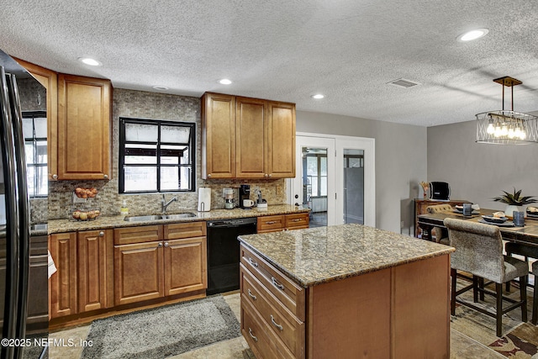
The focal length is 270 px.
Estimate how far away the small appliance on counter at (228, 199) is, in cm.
370.9
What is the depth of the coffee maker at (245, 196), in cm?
381.6
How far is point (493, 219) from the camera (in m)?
2.93
